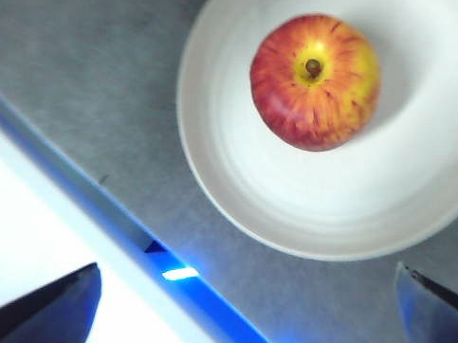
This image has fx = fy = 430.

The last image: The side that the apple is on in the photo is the right.
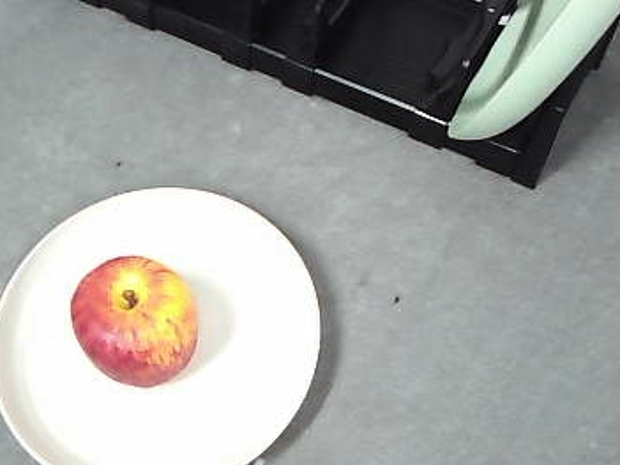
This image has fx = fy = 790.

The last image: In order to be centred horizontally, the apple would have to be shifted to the right.
